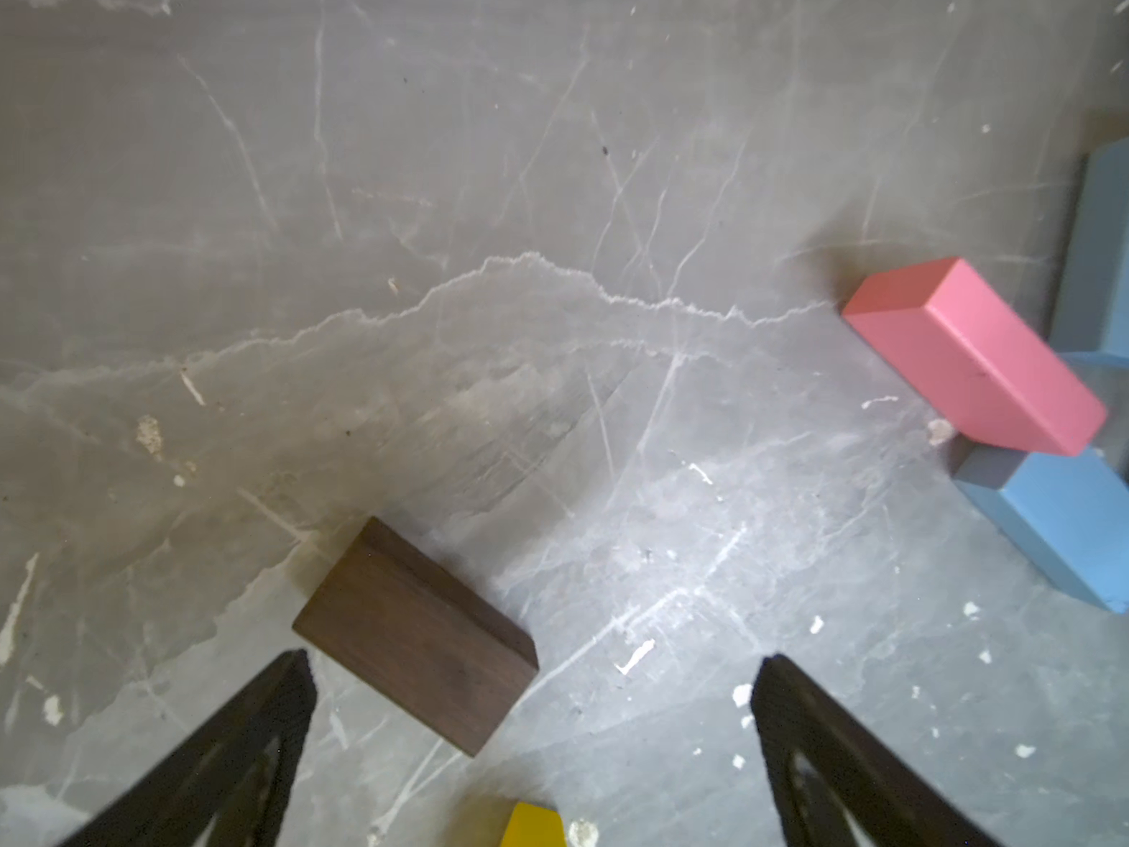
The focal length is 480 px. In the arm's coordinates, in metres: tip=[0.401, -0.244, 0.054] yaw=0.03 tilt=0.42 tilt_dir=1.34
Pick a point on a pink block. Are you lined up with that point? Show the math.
Pink block: pixel (931, 315)
Going straight down, the gripper lands at: (507, 580)
Gap right in the image: about 0.105 m
Gap up in the image: about 0.069 m
Image right, in the arm's axes = (cos(yaw), sin(yaw)) = (cos(0.03), sin(0.03)) = (1.000, 0.030)
Image up, in the arm's axes = (-sin(yaw), cos(yaw)) = (-0.030, 1.000)
Move = gap right * image right + gap up * image up = 0.105 * (1.000, 0.030) + 0.069 * (-0.030, 1.000) = (0.103, 0.072) m
Goal = tip + move = (0.401, -0.244) + (0.103, 0.072) = (0.504, -0.172) m
Length of the move = sqrt(0.103^2 + 0.072^2) = 0.126 m
Lined up (within 0.02 m)? 0.126 >= 0.02, so no
